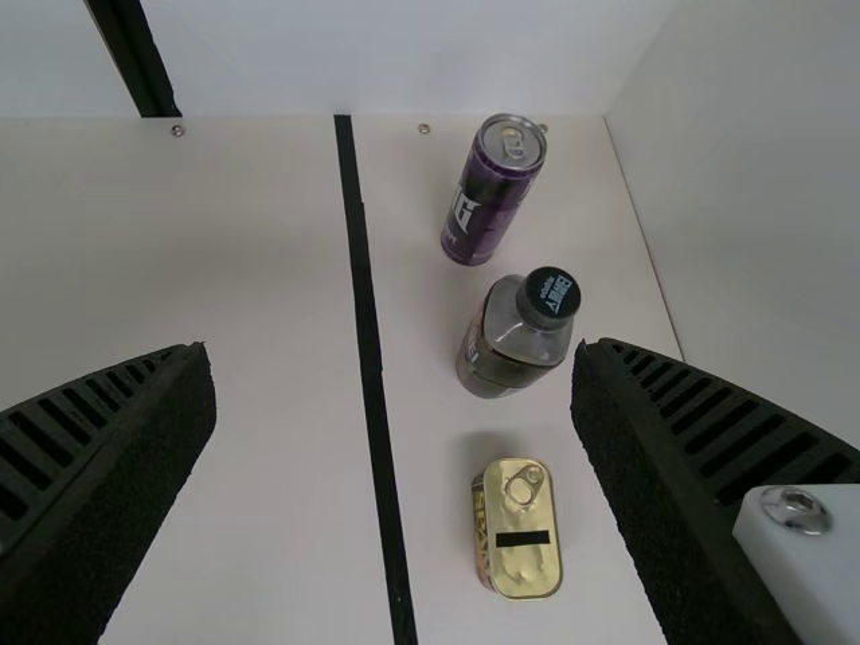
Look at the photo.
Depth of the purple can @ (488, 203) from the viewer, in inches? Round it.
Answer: about 17 in
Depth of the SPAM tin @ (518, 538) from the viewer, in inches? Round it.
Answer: about 16 in
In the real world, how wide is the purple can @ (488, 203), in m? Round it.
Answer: about 0.05 m
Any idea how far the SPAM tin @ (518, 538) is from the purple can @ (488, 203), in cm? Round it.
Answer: about 26 cm
